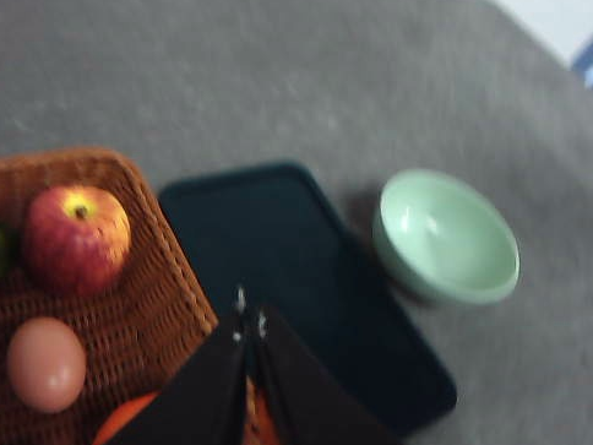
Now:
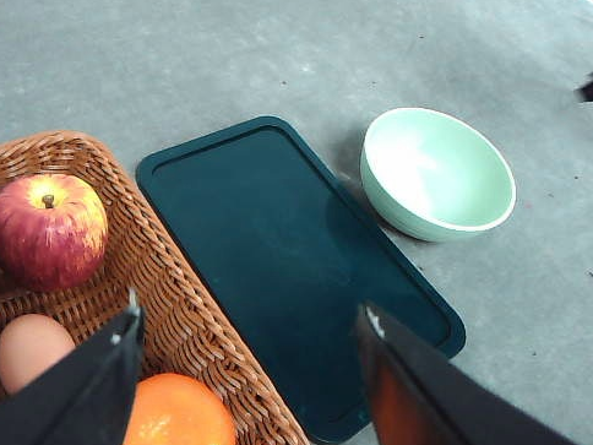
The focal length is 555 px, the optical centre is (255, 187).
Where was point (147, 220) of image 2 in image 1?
[168, 242]
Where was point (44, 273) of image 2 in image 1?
[65, 279]
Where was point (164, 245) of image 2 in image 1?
[181, 269]
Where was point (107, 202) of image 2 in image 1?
[132, 221]
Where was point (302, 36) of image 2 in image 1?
[330, 92]
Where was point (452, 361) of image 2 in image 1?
[441, 422]
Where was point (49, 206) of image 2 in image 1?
[80, 216]
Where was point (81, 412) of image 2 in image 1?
on the gripper
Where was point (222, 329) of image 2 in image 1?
hidden
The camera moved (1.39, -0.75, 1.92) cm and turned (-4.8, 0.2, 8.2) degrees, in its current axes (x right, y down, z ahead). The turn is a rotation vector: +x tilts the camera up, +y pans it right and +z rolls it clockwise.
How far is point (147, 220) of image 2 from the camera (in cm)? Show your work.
Match in image 1: (168, 242)
Lens distortion: small
Without the rotation = (168, 242) rotated by (4.8, -0.2, -8.2) degrees = (172, 207)
Shift in x = 172 - 147 = 25 px
Pixels from centre = 172 - 255 = -83 px
Depth = (focal length × move right - pixels from centre × move ahead) / shift = (555 × 1.39 - (-83) × 1.92) / 25 = (771.45 - (-159.36)) / 25 = 930.81 / 25 = 37.2 cm
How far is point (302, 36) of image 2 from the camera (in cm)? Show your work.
Match in image 1: (330, 92)
Lens distortion: small
Without the rotation = (330, 92) rotated by (4.8, -0.2, -8.2) degrees = (311, 34)
Shift in x = 311 - 302 = 9 px, too small to triangulate
Depth ≈ 66.3 cm
